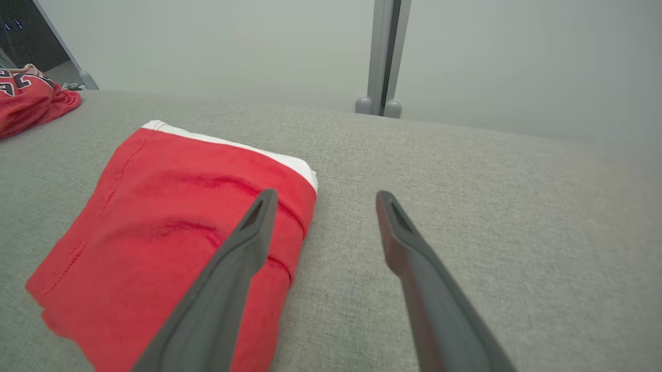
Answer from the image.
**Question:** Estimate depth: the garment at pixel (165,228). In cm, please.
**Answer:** About 14.7 centimetres from the camera.

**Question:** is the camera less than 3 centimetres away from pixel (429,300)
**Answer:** no

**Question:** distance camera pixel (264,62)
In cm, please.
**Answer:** The camera is 60.8 centimetres from pixel (264,62).

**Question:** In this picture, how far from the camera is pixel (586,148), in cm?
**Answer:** Estimated at 28.5 centimetres.

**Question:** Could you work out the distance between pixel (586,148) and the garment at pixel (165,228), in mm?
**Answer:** Roughly 428 millimetres.

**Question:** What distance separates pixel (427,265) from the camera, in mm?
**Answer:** About 71 millimetres.

